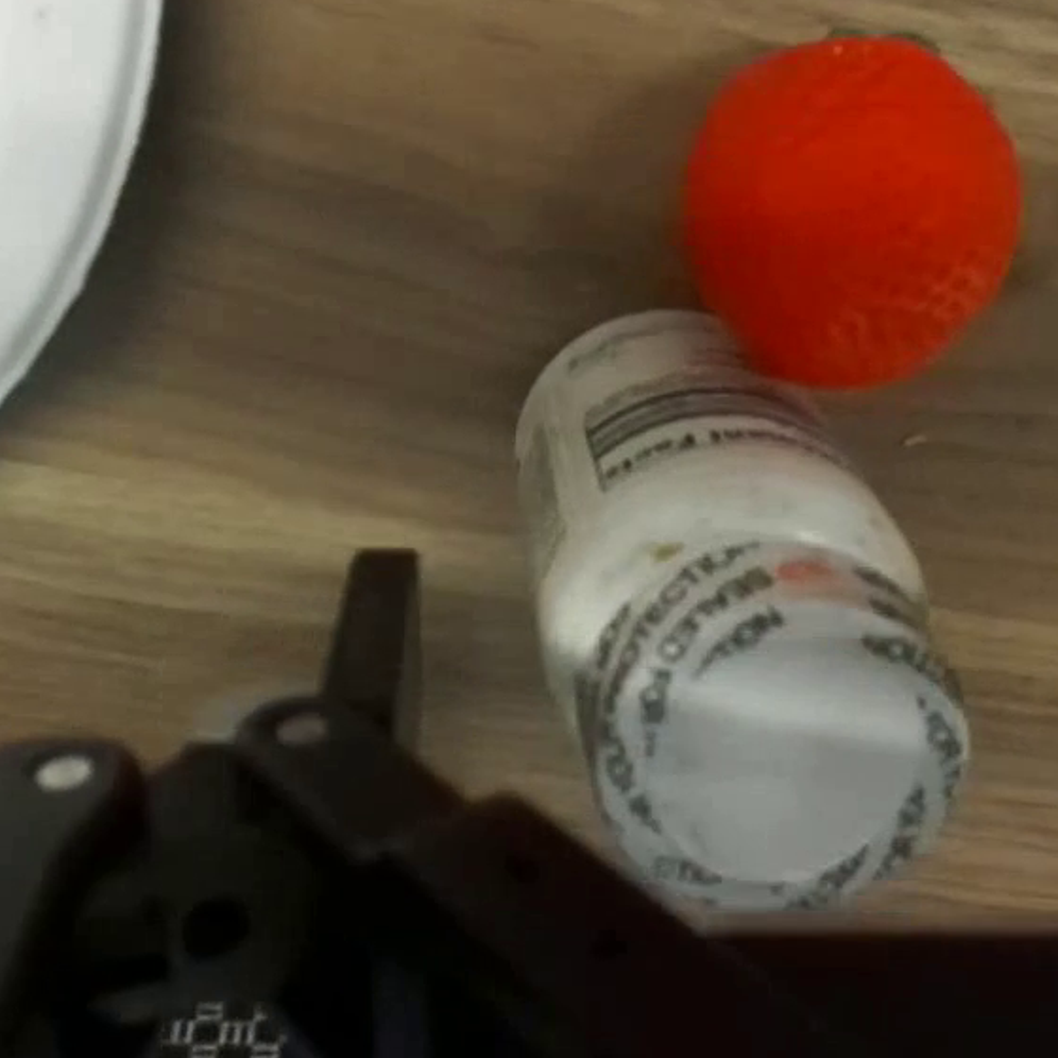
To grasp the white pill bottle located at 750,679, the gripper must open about 4.3 cm.
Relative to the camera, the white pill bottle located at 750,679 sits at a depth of 13.8 cm.
